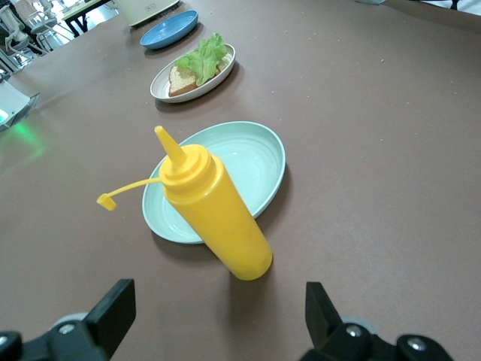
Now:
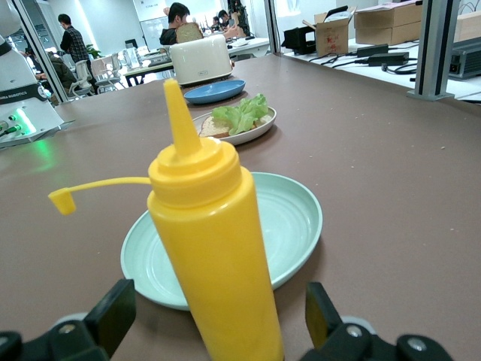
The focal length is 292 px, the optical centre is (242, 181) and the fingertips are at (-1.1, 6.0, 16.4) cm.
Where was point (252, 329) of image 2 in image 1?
[245, 247]
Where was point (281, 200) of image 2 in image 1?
[253, 142]
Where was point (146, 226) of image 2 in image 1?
[154, 188]
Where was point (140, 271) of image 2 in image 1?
[162, 223]
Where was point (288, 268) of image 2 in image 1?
[266, 197]
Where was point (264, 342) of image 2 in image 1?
[255, 252]
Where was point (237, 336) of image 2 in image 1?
[237, 253]
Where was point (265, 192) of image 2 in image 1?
[240, 137]
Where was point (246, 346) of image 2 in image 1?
[245, 256]
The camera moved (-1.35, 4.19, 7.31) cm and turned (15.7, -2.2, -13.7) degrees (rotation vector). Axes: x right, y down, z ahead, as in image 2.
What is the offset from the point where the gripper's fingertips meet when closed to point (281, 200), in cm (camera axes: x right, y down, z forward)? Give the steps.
Same point in image 1: (253, 142)
Lens distortion: small
With the camera's turn undone = (253, 142) rotated by (-15.7, 2.2, 13.7) degrees = (264, 227)
Parallax in y = 227 - 200 = 27 px
Pixels from centre = 227 - 181 = 46 px
Depth = (focal length * move down - pixels from centre * move ahead) / parallax = (292 * 4.19 - 46 * 7.31) / 27 = (1223.48 - 336.26) / 27 = 887.22 / 27 = 32.9 cm
Right of the camera = (x - centre x) * depth / focal length = (281 - 242) * 32.9 / 292 = 4.4 cm
Down from the camera = (y - centre y) * depth / focal length = (200 - 181) * 32.9 / 292 = 2.1 cm
From the fingertips = (right, down, depth) - fingertips = (4.4, 2.1, 32.9) - (-1.1, 6.0, 16.4) = (5.5, -3.9, 16.5) cm
Would the fingertips close on that exact spot? no
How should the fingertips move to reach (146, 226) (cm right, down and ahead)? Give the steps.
Same point in image 1: (154, 188)
Lens distortion: small
With the camera's turn undone = (154, 188) rotated by (-15.7, 2.2, 13.7) degrees = (154, 249)
Parallax in y = 249 - 226 = 23 px
Pixels from centre = 249 - 181 = 68 px
Depth = (focal length * move down - pixels from centre * move ahead) / parallax = (292 * 4.19 - 68 * 7.31) / 23 = (1223.48 - 497.08) / 23 = 726.4 / 23 = 31.6 cm
Right of the camera = (x - centre x) * depth / focal length = (146 - 242) * 31.6 / 292 = -10.4 cm
Down from the camera = (y - centre y) * depth / focal length = (226 - 181) * 31.6 / 292 = 4.9 cm
From the fingertips = (right, down, depth) - fingertips = (-10.4, 4.9, 31.6) - (-1.1, 6.0, 16.4) = (-9.3, -1.1, 15.2) cm
Would the fingertips close on that exact spot? no
